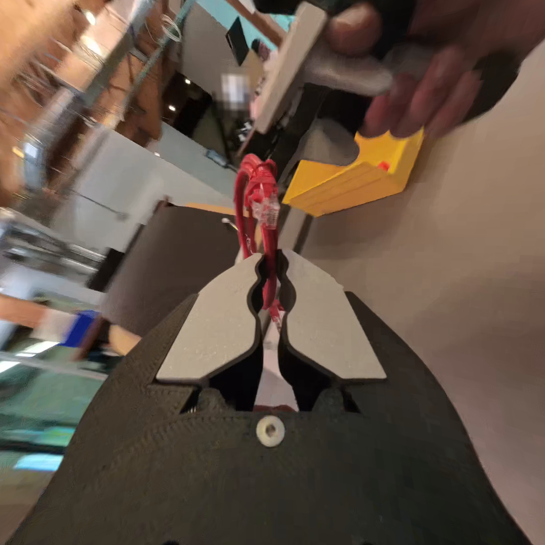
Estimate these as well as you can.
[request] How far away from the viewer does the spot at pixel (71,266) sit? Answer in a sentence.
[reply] Seen from the camera, the spot at pixel (71,266) lies at a depth of 3.67 m.
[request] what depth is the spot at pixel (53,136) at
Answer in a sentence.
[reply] The camera sees the spot at pixel (53,136) at a depth of 2.59 m.
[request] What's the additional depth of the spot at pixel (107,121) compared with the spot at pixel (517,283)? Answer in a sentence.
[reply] Taking the spot at pixel (517,283) as the reference, the spot at pixel (107,121) is farther away by 3.78 m.
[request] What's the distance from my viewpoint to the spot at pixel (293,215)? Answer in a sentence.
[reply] The spot at pixel (293,215) appears at a camera distance of 0.78 m.
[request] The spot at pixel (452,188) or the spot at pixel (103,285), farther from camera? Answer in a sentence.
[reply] Ranking the spot at pixel (452,188) and the spot at pixel (103,285) by depth, the farther comes out as the spot at pixel (103,285).
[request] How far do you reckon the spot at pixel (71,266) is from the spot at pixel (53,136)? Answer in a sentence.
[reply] The real-world distance between the spot at pixel (71,266) and the spot at pixel (53,136) is approximately 1.95 m.
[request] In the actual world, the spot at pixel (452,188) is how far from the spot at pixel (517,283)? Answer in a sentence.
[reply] The spot at pixel (452,188) and the spot at pixel (517,283) are 0.16 m apart.
